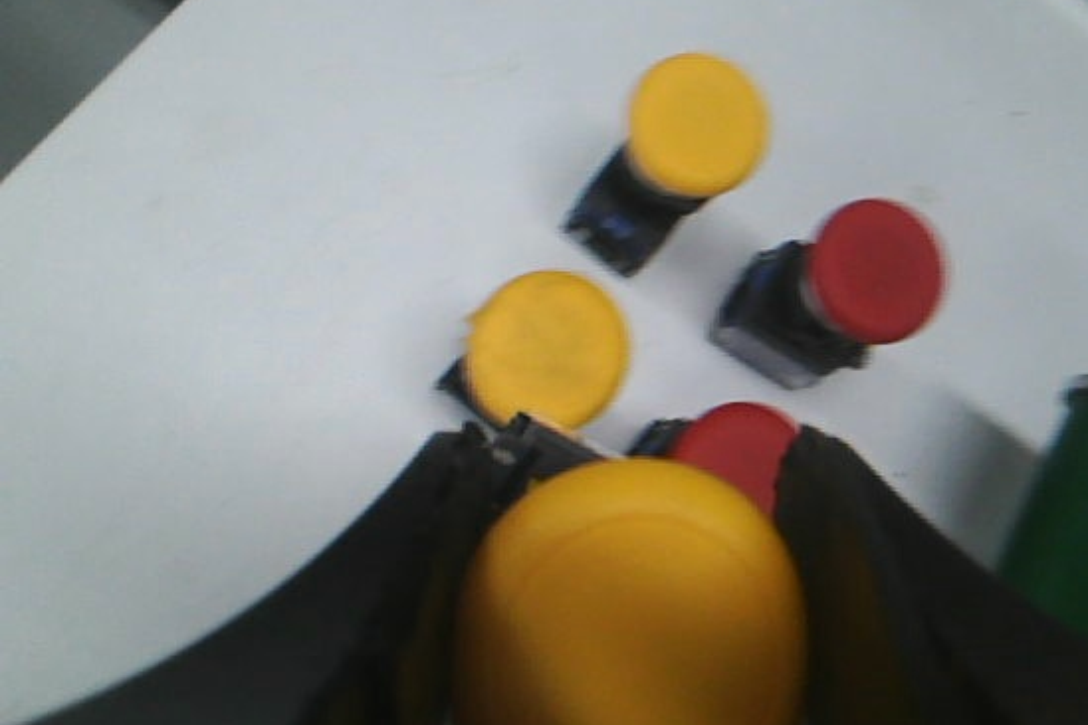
How wide must the gripper open to fit around the red button at (874, 272) (meters)? Roughly is fine. Tell me briefly. The breadth of the red button at (874, 272) is about 0.04 m.
What depth would a depth sensor at the camera report for the red button at (874, 272) (meters)? Roughly is fine. Tell me briefly. From where the picture was taken, the red button at (874, 272) is about 0.25 m away.
